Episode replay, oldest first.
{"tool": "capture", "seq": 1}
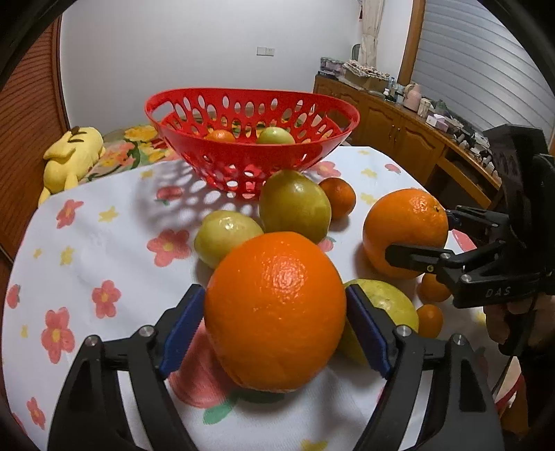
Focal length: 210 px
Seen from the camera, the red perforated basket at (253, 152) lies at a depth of 15.2 centimetres.
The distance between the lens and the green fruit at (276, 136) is 26.0 centimetres.
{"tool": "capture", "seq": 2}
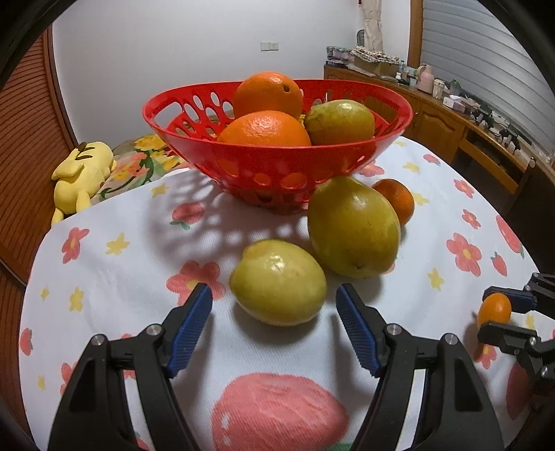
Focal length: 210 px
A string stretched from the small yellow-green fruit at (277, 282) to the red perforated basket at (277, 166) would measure 6.2 centimetres.
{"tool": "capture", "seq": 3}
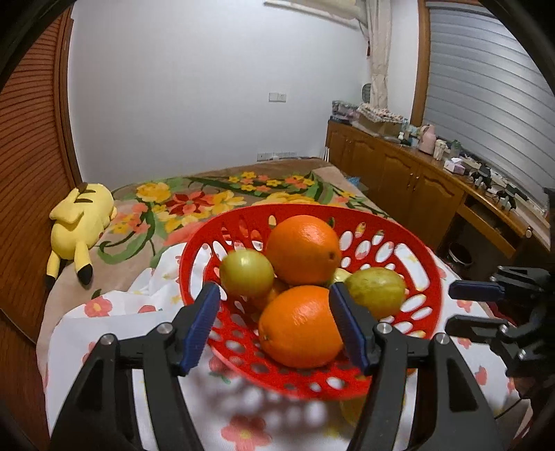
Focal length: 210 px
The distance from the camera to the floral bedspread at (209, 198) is 99.2 centimetres.
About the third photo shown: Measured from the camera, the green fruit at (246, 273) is 18.4 centimetres away.
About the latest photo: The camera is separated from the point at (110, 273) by 53.5 centimetres.
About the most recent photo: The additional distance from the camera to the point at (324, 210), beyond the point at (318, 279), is 8.2 centimetres.
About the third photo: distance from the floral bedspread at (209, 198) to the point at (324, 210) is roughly 82.2 centimetres
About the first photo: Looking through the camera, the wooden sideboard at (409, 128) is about 110.9 centimetres away.
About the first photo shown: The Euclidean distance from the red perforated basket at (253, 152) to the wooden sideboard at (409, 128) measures 146.6 centimetres.
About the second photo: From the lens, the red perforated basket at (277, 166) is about 11.4 centimetres away.
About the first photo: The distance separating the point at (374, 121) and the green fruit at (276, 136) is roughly 153.5 centimetres.
